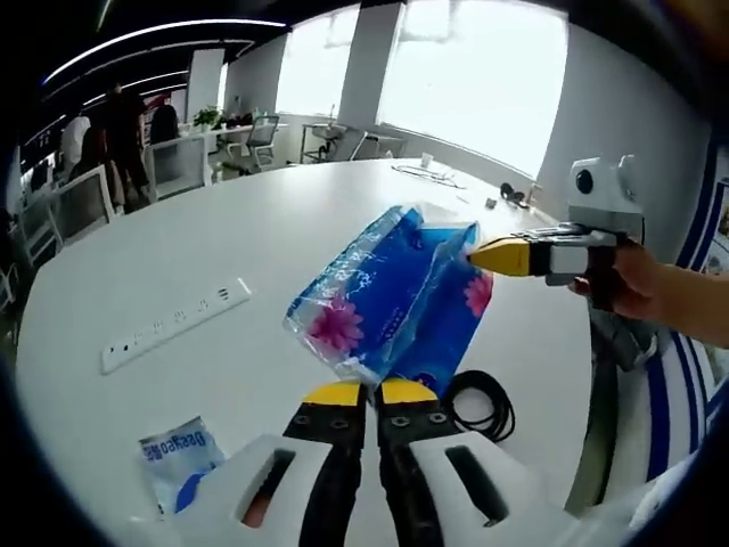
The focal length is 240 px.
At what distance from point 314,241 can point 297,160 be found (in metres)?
3.01

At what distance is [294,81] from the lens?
9.250 ft

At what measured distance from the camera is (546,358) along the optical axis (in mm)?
329

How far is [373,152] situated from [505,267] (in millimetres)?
2036

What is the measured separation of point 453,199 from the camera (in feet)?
3.02

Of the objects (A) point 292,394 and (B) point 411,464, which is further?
(A) point 292,394

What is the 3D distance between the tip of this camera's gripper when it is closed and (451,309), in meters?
0.06

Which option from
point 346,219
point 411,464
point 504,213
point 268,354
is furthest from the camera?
point 504,213

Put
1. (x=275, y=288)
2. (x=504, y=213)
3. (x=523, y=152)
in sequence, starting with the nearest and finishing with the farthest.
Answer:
(x=275, y=288) < (x=504, y=213) < (x=523, y=152)

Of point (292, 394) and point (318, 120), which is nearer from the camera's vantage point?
point (292, 394)

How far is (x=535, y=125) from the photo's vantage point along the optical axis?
1375 millimetres

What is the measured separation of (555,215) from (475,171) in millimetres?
821

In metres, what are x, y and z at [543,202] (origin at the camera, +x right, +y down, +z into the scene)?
(1.430, -0.574, 1.561)

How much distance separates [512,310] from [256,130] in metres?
3.08

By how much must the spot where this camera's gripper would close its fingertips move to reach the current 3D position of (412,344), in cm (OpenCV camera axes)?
(2.5, -1.0, 0.3)

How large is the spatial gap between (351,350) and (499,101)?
2331mm

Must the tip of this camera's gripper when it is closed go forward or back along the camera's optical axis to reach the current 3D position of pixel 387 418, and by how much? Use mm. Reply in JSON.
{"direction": "back", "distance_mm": 49}

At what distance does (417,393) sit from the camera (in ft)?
0.30

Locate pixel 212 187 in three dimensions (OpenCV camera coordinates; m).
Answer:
(-0.549, -0.290, 0.663)

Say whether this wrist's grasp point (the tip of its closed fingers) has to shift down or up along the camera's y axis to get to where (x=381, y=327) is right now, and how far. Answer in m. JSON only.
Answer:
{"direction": "up", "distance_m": 0.022}

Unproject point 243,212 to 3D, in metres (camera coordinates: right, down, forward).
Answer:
(-0.331, -0.152, 0.546)

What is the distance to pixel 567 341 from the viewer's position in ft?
1.21

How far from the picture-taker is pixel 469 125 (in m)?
1.77

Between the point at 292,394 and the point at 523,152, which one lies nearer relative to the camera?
the point at 292,394

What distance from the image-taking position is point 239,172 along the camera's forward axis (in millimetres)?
2249

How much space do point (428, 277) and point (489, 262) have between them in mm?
60

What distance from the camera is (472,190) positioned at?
3.740ft
